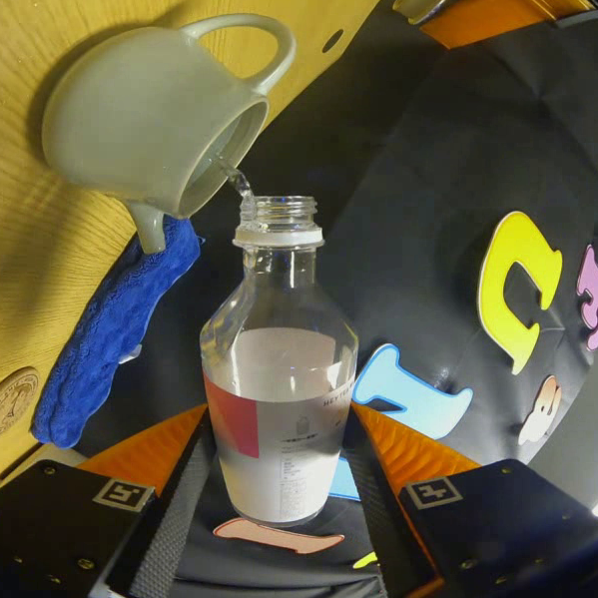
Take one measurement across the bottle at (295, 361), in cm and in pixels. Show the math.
Real size ≈ 5.1 cm
Opposite edges: (202, 358), (356, 364)
Size in the image = √((356 - 202)² + (364 - 358)²) = 154 px
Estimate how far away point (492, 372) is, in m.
0.50
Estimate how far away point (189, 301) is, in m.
0.43
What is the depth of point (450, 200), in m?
0.49
